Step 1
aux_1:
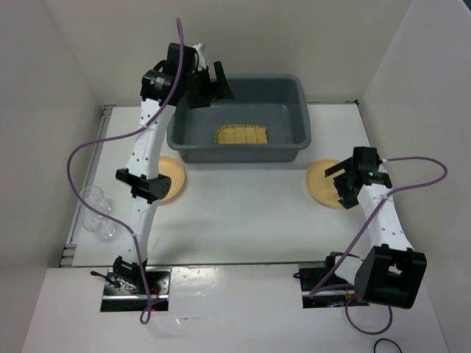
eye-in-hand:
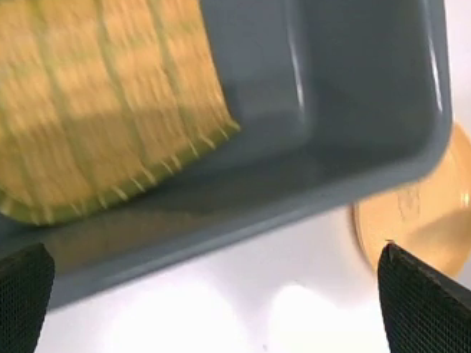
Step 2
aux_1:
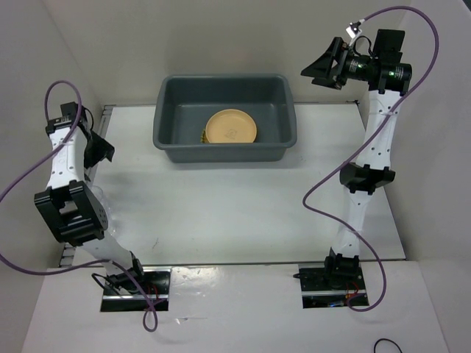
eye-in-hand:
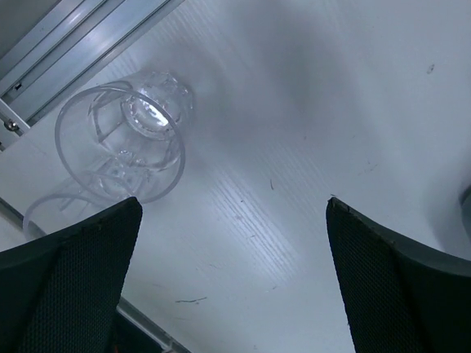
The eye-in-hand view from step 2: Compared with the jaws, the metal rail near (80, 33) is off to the left.
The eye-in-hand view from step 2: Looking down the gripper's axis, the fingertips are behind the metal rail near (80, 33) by 175 mm.
